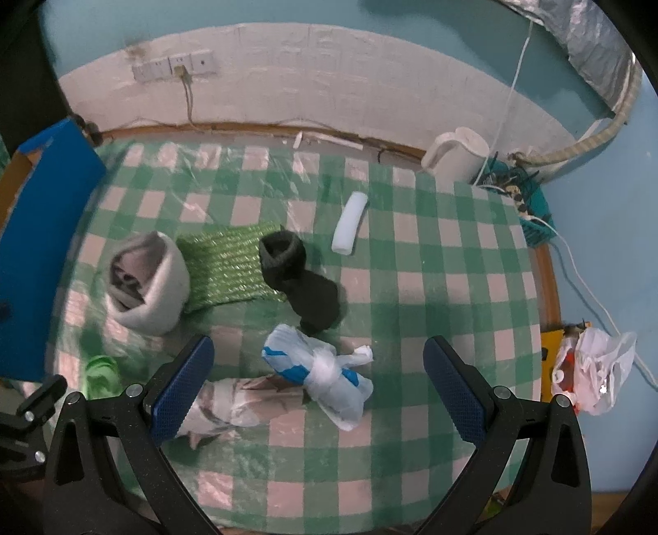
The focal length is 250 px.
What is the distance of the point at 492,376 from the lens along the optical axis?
213mm

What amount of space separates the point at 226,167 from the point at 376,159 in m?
0.661

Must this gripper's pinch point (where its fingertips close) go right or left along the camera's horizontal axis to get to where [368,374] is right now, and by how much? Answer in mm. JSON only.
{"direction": "right", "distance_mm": 45}

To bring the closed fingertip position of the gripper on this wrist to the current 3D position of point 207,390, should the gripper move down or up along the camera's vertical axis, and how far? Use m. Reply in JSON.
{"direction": "down", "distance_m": 0.049}

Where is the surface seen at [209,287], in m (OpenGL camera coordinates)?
(-0.099, -0.019, -0.216)

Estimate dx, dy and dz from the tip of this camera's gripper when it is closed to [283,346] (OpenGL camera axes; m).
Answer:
(-0.024, -0.016, -0.031)

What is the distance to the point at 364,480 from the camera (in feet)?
0.535

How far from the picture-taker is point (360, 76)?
0.570 m

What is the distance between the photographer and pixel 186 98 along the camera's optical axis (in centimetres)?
65.2

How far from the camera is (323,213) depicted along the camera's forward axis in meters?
0.264

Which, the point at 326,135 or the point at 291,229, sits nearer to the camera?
the point at 291,229

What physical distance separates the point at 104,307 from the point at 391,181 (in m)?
0.348

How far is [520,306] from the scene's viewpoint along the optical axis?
0.776ft

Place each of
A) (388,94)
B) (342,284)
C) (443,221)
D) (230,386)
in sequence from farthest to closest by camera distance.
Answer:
(388,94)
(443,221)
(342,284)
(230,386)

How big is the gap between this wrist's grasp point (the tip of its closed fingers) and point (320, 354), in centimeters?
4.7

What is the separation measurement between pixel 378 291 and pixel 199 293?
17.1 cm

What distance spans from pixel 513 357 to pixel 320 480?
0.245m

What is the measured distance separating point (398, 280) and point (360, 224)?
7.2cm

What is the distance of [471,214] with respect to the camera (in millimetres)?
279

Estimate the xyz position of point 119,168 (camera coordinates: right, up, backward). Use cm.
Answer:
(-26.1, 12.9, -24.0)

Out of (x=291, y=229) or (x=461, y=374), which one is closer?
(x=461, y=374)

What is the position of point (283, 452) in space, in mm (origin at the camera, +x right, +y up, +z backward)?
(-29, -158, -172)

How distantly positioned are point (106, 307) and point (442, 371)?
0.287m

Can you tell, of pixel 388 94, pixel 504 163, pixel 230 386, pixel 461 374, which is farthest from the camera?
pixel 504 163

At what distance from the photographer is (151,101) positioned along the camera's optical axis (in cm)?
63.9

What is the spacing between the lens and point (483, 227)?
0.904 ft

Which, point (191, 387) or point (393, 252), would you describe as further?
point (393, 252)
